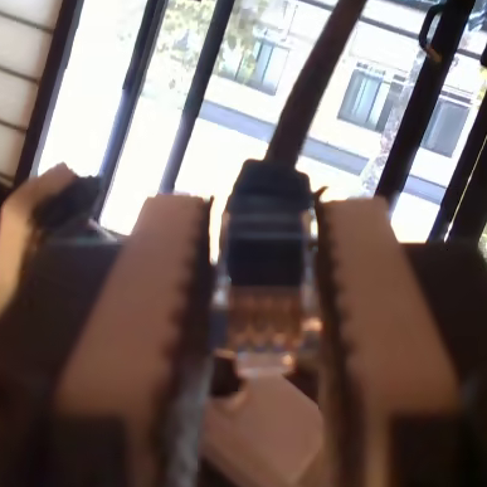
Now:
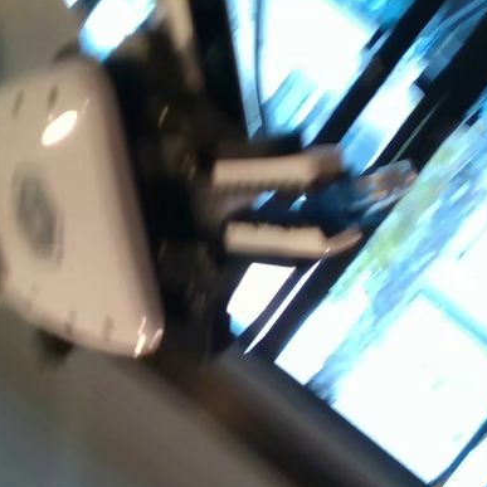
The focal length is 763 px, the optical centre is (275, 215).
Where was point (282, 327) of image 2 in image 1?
hidden
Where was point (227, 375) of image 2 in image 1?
hidden
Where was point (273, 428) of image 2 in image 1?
hidden
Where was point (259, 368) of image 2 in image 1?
hidden
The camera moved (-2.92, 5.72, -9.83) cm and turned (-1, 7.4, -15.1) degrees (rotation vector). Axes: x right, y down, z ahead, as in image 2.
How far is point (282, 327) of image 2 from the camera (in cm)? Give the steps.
Same point in image 1: hidden, so can't triangulate
Depth by eye: about 227.8 cm
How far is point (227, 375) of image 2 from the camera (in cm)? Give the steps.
Same point in image 1: hidden, so can't triangulate
Depth by eye: about 211.9 cm
